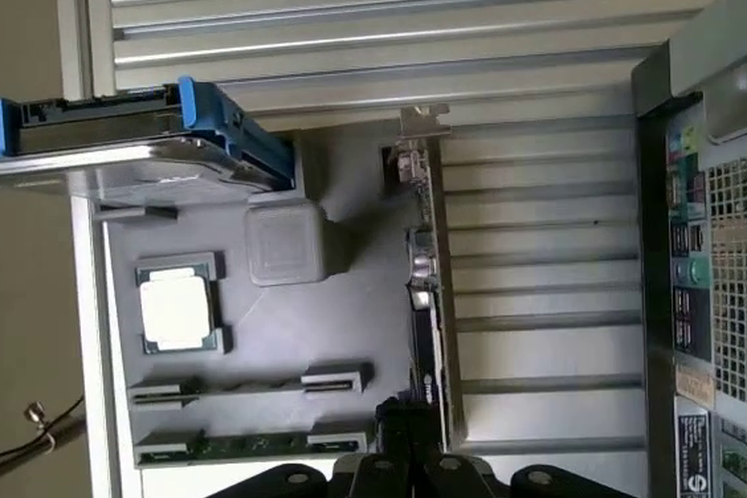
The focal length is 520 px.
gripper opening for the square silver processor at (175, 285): 0.046 m
